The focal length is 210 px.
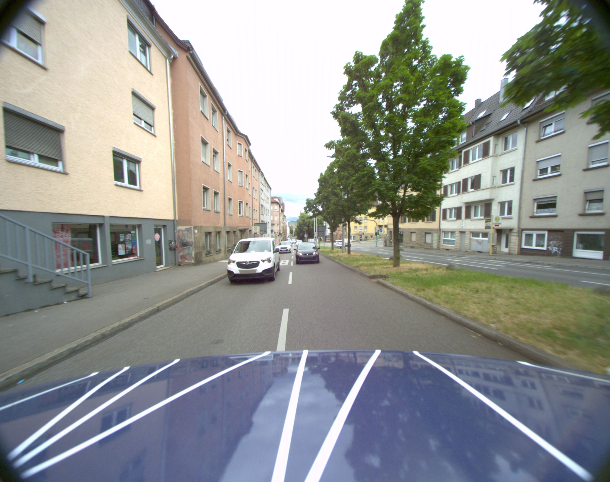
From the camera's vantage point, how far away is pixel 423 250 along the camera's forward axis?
97.2 feet

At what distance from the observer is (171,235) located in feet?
37.7

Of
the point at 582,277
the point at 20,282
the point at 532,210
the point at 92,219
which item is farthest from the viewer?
the point at 532,210

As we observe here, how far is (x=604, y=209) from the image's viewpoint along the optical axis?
522 inches

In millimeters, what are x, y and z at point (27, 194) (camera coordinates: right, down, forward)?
(-7202, -1258, 5544)

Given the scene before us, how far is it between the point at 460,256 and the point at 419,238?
43.4ft

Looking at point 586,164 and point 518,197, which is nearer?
point 586,164

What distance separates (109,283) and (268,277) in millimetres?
5787

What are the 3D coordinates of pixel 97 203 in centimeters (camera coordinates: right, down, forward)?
(-721, -138, 738)

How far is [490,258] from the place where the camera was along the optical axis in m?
17.3

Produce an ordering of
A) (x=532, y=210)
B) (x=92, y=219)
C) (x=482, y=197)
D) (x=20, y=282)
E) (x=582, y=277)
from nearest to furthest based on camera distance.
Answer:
1. (x=20, y=282)
2. (x=92, y=219)
3. (x=582, y=277)
4. (x=532, y=210)
5. (x=482, y=197)

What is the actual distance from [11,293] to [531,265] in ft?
74.2

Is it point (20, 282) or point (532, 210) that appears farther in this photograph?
point (532, 210)

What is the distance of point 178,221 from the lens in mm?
11809

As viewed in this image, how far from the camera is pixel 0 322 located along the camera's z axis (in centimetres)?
416

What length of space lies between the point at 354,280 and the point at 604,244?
17152mm

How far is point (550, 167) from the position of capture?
53.2 feet

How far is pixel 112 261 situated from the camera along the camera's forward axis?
8.37 m

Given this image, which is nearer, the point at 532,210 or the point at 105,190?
the point at 105,190

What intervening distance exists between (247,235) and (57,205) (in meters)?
19.2

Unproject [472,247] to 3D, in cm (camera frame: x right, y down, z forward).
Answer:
(1808, 40, 2329)

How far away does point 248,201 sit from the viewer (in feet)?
76.8

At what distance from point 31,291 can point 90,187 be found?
161 inches
